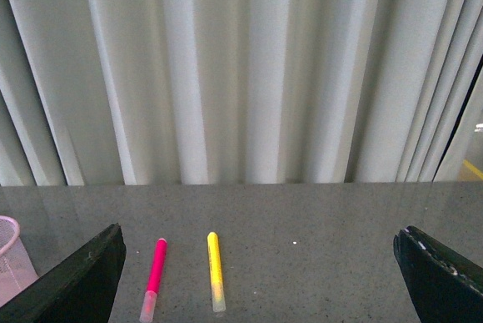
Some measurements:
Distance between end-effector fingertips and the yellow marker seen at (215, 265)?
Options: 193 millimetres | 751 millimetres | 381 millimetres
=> 381 millimetres
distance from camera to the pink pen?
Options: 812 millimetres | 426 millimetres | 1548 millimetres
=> 426 millimetres
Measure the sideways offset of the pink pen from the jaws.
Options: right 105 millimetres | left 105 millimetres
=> left 105 millimetres
